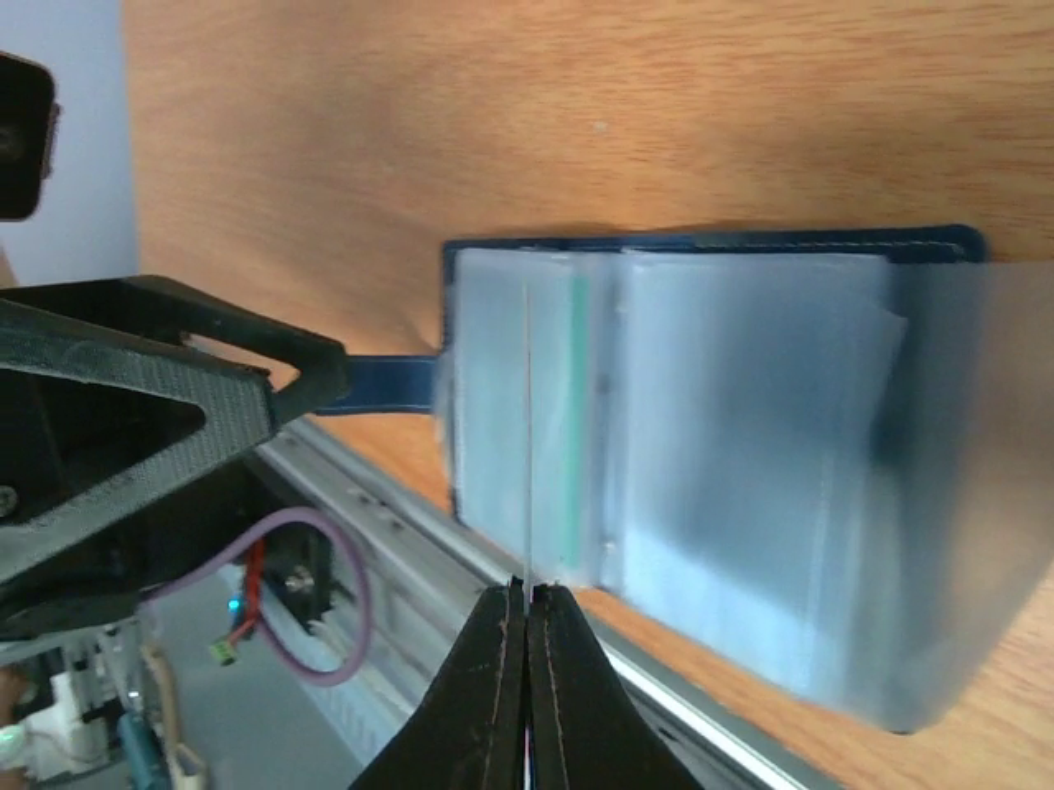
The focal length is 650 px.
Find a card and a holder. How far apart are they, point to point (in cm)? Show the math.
Card: pixel (529, 478), depth ≈ 19.3 cm
Holder: pixel (725, 478), depth ≈ 14.6 cm
Difference across the image ≈ 4.4 cm
Depth difference = 19.3 - 14.6 = 4.7 cm
Distance = sqrt(difference across the image^2 + depth difference^2) = sqrt(4.4^2 + 4.7^2) = 6.4 cm
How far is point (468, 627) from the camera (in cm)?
7.7
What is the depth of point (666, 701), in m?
0.208
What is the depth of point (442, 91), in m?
0.217
